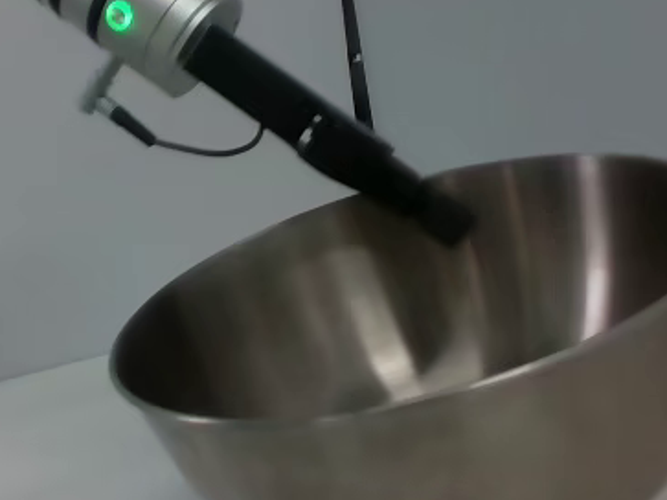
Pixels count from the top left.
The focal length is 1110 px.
[INFO] depth difference (pixel (33, 289) farther than pixel (142, 17)): 39.0 centimetres
[INFO] depth difference (pixel (57, 135) farther than pixel (74, 475)): 24.2 centimetres
[INFO] depth difference (pixel (395, 39) farther than pixel (607, 436)): 59.1 centimetres
[INFO] pixel (65, 96) distance from viewpoint: 85.7 centimetres
[INFO] pixel (74, 475) to pixel (33, 289) straight line: 27.7 centimetres
